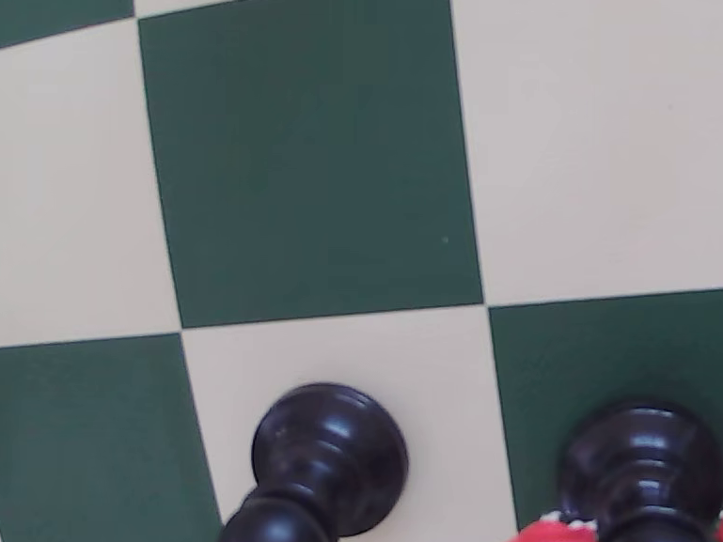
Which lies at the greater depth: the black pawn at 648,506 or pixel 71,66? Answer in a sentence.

Between the black pawn at 648,506 and pixel 71,66, the greater distance from the camera belongs to pixel 71,66.

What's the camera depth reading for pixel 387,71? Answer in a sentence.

The range from the camera to pixel 387,71 is 4.9 inches.

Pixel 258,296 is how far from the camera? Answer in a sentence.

The z-distance from the camera to pixel 258,296 is 5.3 inches.

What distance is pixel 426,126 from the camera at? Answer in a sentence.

The image puts pixel 426,126 at a depth of 4.9 inches.

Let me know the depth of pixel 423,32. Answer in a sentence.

Pixel 423,32 is at a depth of 4.8 inches.

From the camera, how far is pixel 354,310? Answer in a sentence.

Seen from the camera, pixel 354,310 lies at a depth of 5.2 inches.

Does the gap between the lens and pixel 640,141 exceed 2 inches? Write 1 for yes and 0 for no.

1

